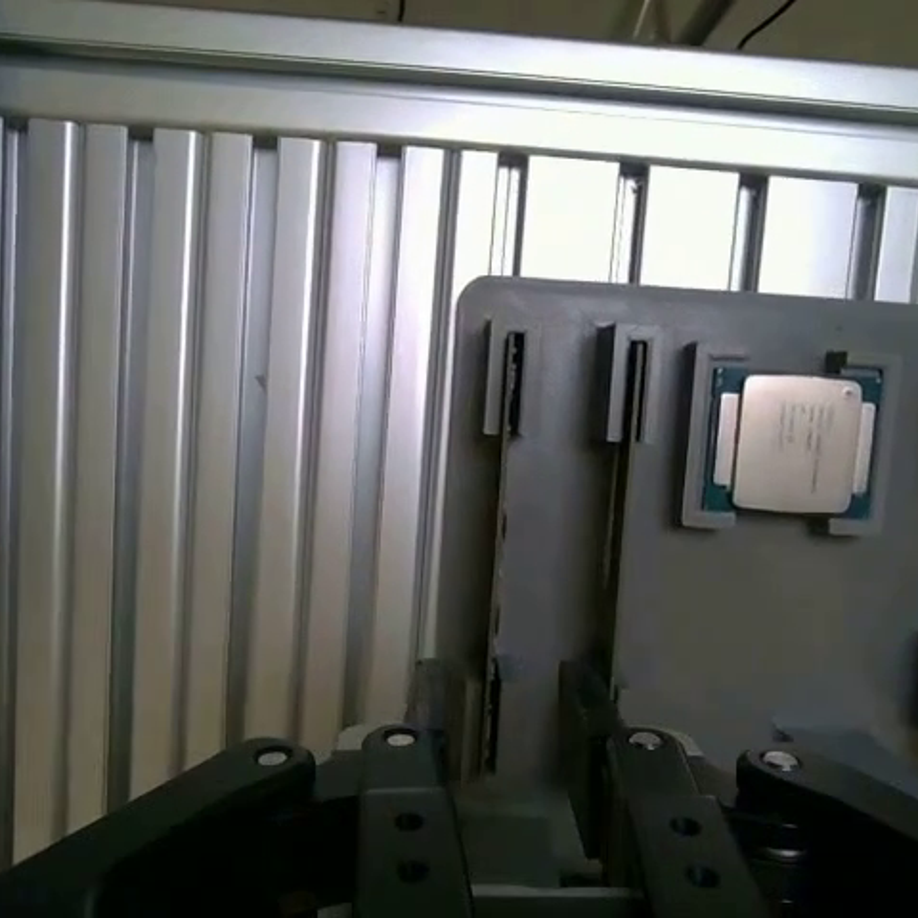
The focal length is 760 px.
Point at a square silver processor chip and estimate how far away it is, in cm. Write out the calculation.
Location: (796, 448)
Opposite edges: (790, 511), (804, 378)
Apparent span = sqrt((804 - 790)**2 + (511 - 378)**2) = 134 px
Real span ~ 4.1 cm
Distance = focal length * real span / apparent span = 760 * 4.1 / 134 = 23.3 cm
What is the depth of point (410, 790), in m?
0.09
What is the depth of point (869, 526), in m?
0.24
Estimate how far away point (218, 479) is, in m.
0.25
